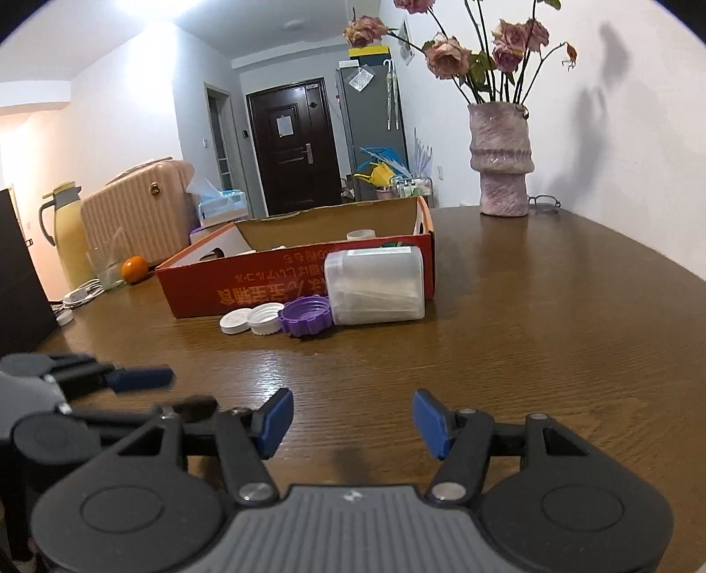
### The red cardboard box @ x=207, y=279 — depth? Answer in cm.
~34.4 centimetres

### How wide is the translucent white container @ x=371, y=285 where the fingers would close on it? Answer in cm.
~8.3 centimetres

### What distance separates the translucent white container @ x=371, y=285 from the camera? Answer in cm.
~28.0 centimetres

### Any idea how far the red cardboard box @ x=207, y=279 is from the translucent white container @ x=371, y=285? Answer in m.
~0.192 metres

